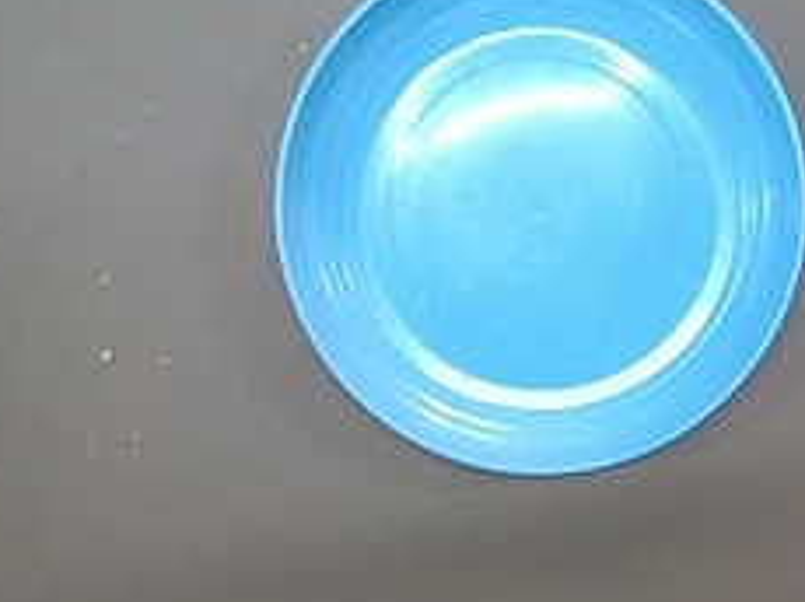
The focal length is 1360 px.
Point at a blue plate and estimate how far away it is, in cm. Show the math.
Position in the image: (544, 194)
Edges: (352, 394), (731, 15)
Size in the image = √((731 - 352)² + (394 - 15)²) = 536 px
Real size ≈ 19.8 cm
Distance = focal length × real size / size in the image = 1360 × 19.8 / 536 = 50.2 cm
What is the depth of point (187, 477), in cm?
54.4
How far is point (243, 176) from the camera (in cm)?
52.3
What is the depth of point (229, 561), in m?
0.550
